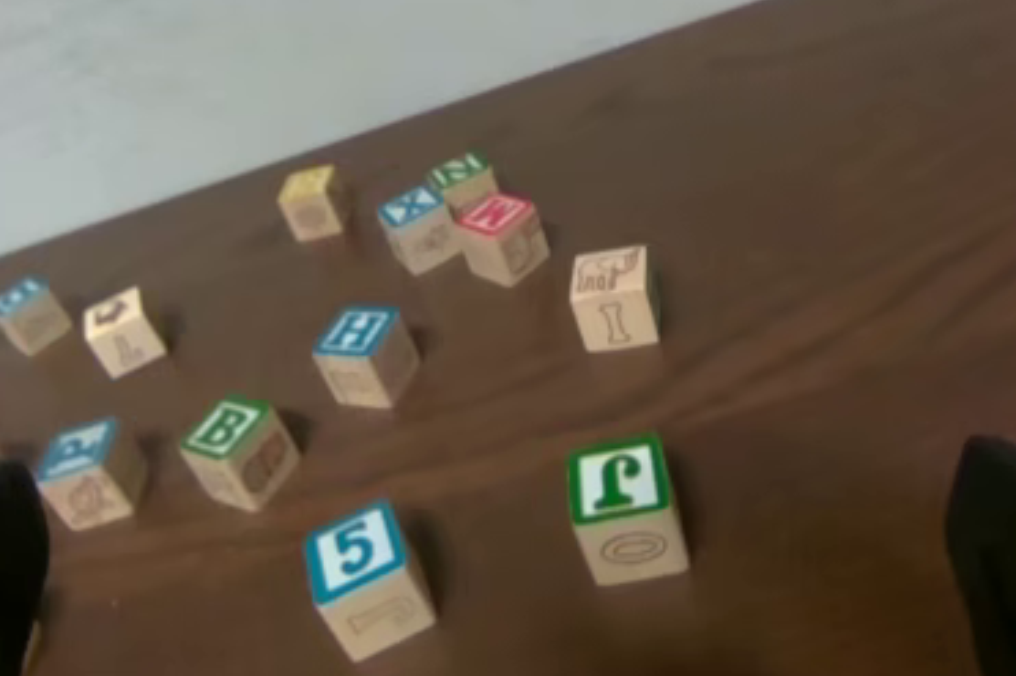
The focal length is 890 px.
the green block located at (617, 474) grip opening	3.0 cm
camera range to the green block located at (617, 474)	27.2 cm
estimated depth of the arrow block located at (124, 340)	45.0 cm
